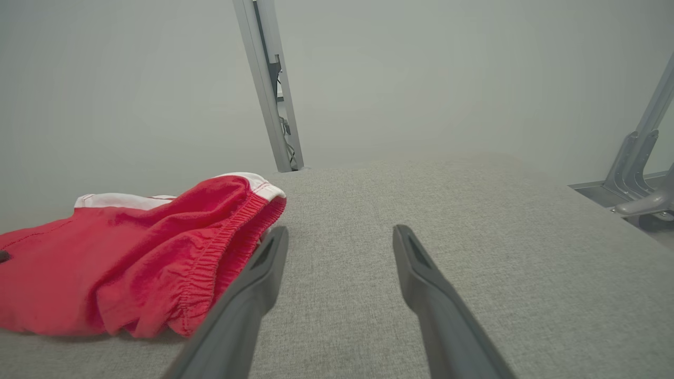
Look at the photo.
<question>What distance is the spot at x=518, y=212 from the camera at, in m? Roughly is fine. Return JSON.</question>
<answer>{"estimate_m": 0.24}</answer>
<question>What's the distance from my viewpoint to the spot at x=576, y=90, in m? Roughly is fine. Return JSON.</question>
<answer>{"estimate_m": 0.60}</answer>
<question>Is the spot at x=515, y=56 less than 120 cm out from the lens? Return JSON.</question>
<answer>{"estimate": true}</answer>
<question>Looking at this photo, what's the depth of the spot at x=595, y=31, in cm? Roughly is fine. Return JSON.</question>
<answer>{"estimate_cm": 54}</answer>
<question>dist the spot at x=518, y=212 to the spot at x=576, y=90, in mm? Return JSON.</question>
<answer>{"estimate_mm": 607}</answer>
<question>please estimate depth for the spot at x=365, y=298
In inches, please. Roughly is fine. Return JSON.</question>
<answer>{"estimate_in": 7}</answer>
